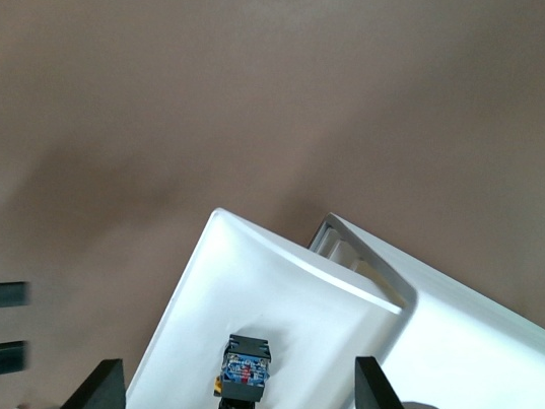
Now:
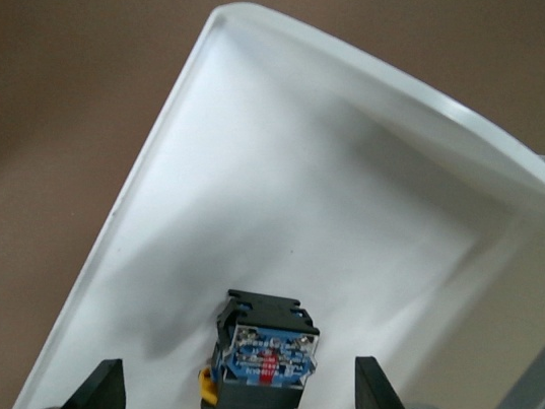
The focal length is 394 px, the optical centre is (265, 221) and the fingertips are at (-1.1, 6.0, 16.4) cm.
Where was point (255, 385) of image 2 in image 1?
[239, 383]
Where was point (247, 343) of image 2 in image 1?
[233, 362]
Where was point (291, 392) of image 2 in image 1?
[258, 388]
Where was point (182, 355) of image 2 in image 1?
[210, 368]
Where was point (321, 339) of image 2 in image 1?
[276, 361]
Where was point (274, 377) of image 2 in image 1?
[248, 379]
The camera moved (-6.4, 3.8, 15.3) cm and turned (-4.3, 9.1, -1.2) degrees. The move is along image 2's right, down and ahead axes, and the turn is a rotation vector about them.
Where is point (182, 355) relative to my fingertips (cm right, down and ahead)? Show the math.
In image 1: (210, 368)
Lens distortion: small
Corrected for the turn = (210, 368) rotated by (4.3, -9.1, 1.2) degrees = (144, 338)
Disparity in x = 144 - 182 = -38 px
Pixels from centre = 144 - 265 = -121 px
Depth = (focal length · move right - pixels from centre · move ahead) / disparity = (394 · (-6.4) - (-121) · 15.3) / (-38) = (-2521.6 - (-1851.3)) / (-38) = -670.3 / (-38) = 17.6 cm
Right of the camera = (x - centre x) · depth / focal length = (182 - 265) · 17.6 / 394 = -3.7 cm
Down from the camera = (y - centre y) · depth / focal length = (355 - 221) · 17.6 / 394 = 6.0 cm
Offset = (right, down, depth) - fingertips = (-3.7, 6.0, 17.6) - (-1.1, 6.0, 16.4) = (-2.6, 0.0, 1.2) cm
Would the fingertips close on that exact spot? maybe
